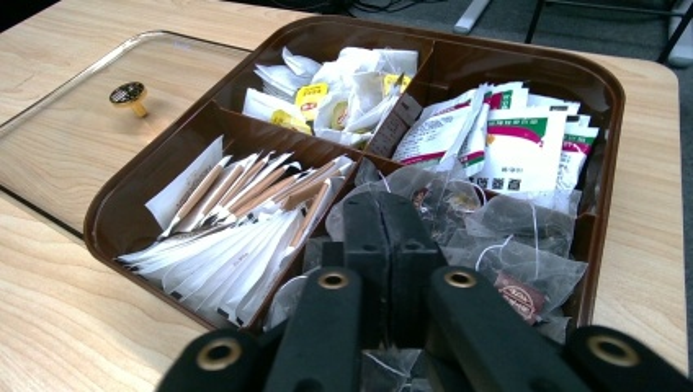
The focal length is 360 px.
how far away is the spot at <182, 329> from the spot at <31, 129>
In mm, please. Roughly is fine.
300 millimetres

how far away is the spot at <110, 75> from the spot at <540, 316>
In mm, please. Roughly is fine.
474 millimetres

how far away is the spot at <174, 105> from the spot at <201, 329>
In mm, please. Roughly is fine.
239 millimetres

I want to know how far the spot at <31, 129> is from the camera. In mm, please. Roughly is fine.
358 millimetres

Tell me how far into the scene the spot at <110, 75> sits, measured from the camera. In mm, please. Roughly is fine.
405 millimetres

